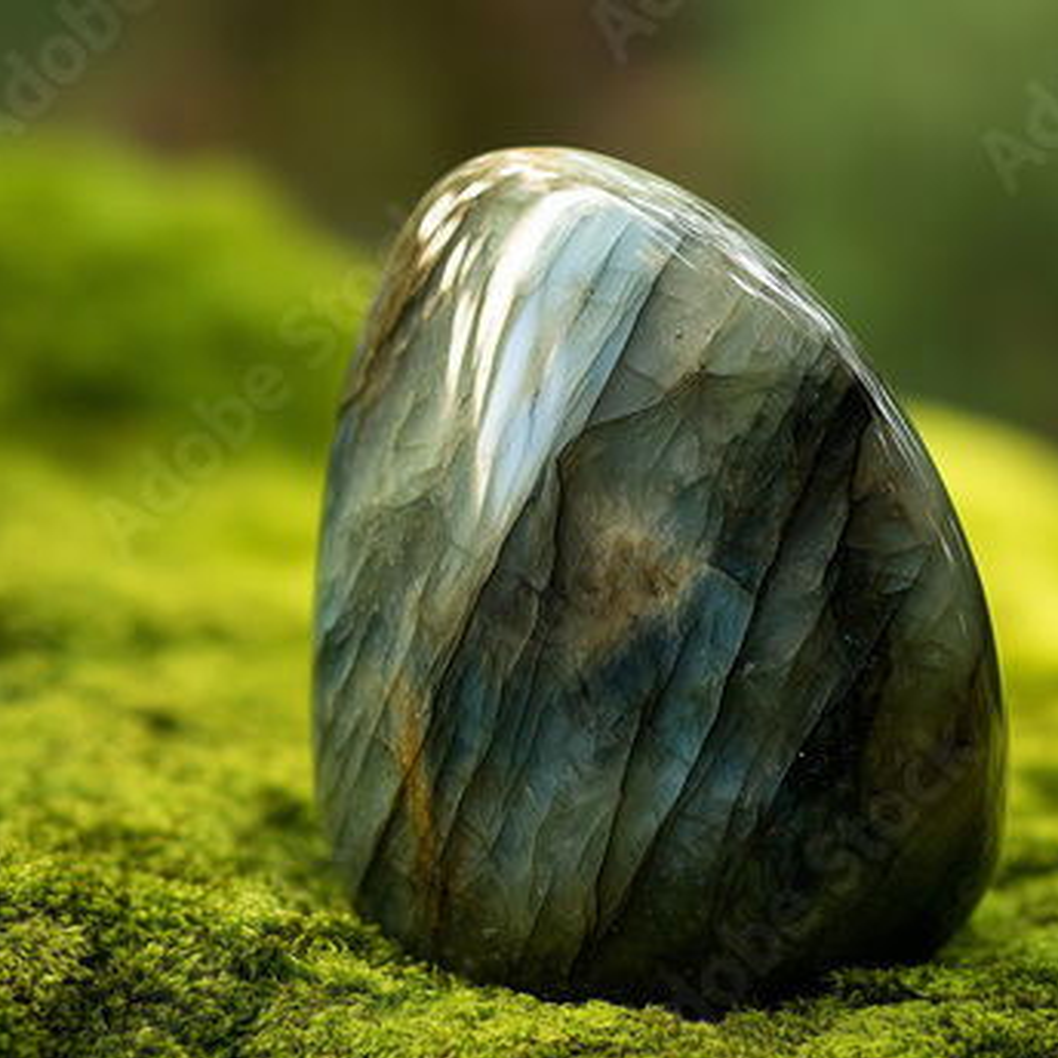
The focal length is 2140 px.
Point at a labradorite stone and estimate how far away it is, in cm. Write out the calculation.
Location: (641, 613)
Opposite edges: (499, 158), (758, 994)
Span in pixels = sqrt((758 - 499)^2 + (994 - 158)^2) = 875 px
Real span: about 5.9 cm
Distance = focal length * real span / span in pixels = 2140 * 5.9 / 875 = 14.4 cm
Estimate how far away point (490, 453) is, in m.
0.14
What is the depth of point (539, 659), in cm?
14.4
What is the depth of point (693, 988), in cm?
14.6
